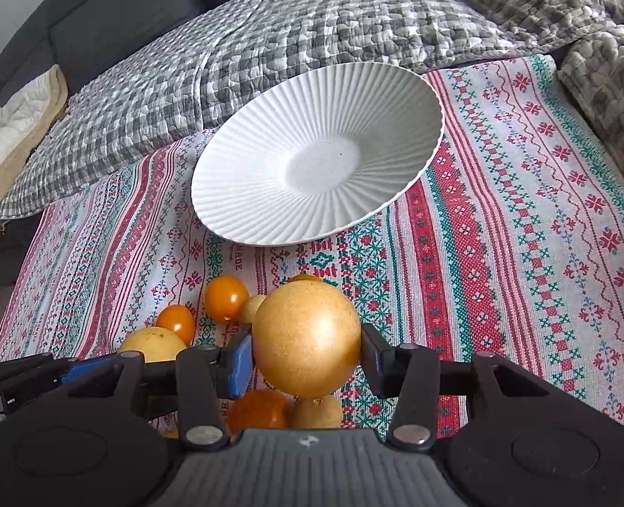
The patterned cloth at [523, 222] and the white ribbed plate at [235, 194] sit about 21.6 centimetres from each other.
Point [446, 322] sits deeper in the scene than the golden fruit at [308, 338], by 6.9 centimetres.
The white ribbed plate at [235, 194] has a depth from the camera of 28.0 centimetres.
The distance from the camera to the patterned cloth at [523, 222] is 18.9 centimetres.
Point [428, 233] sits 21.1 centimetres from the camera.
